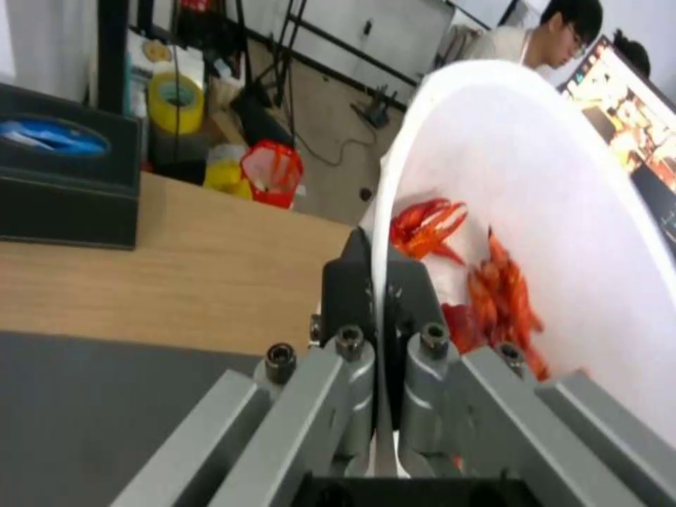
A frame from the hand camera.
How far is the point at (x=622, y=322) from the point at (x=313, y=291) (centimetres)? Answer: Taking depth into account, the point at (x=622, y=322) and the point at (x=313, y=291) are 48.3 centimetres apart.
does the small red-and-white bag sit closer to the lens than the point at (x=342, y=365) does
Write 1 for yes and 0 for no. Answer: 0
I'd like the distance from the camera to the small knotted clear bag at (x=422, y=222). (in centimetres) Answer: No small knotted clear bag in view, so I can't say.
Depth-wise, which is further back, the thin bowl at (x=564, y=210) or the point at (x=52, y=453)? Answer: Comparing the point at (x=52, y=453) and the thin bowl at (x=564, y=210), the more distant object is the point at (x=52, y=453).
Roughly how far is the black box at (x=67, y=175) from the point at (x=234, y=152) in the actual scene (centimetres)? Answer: The straight-line distance between the black box at (x=67, y=175) and the point at (x=234, y=152) is 132.6 centimetres.
